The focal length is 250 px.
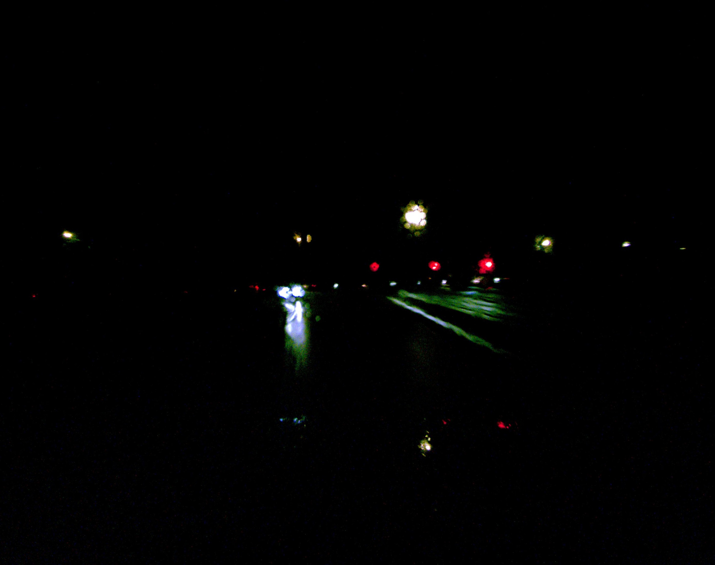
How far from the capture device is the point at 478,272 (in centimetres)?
3847

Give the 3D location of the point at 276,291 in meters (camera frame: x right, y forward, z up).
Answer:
(-8.22, 25.17, -0.64)

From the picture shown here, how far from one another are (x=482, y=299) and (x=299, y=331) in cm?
608

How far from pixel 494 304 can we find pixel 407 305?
8.23m

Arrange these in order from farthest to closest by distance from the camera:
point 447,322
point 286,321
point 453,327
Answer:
point 286,321
point 447,322
point 453,327

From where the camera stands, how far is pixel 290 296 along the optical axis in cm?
2450

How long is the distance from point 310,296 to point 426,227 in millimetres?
15598

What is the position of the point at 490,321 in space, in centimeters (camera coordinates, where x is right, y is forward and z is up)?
(302, 579, -83)

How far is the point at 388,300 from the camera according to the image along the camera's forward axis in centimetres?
1883

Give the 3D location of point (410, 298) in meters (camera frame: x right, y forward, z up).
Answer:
(2.99, 14.67, -0.80)

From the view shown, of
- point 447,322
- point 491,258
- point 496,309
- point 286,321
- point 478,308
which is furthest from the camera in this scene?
point 491,258

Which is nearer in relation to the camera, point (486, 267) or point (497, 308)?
point (497, 308)

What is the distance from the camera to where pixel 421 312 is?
1101cm

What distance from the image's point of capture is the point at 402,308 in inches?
538

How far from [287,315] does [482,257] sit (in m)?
34.3

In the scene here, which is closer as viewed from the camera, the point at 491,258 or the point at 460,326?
the point at 460,326

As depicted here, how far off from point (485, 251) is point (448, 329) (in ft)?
116

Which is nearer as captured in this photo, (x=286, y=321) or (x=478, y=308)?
(x=478, y=308)

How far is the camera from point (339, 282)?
237 ft

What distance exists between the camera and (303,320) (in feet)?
37.9

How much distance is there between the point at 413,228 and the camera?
52.8 m

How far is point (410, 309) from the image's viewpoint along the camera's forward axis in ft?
41.4

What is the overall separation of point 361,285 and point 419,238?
54.8 metres
